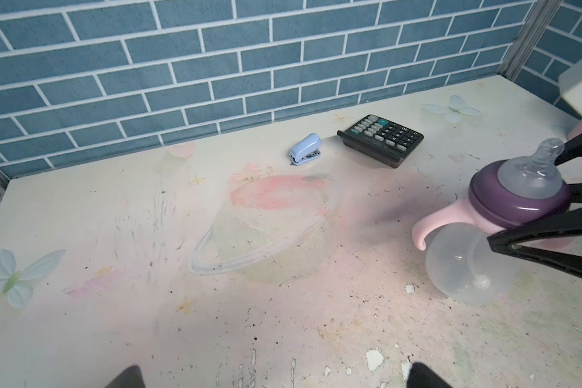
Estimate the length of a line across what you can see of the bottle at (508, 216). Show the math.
Real size: about 15.7 cm
Edge pixels: (432, 281), (560, 174)
Size in pixels = sqrt((560 - 432)^2 + (281 - 174)^2) = 167 px
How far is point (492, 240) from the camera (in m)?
0.228
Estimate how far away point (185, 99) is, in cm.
51.2
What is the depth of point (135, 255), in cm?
37.9
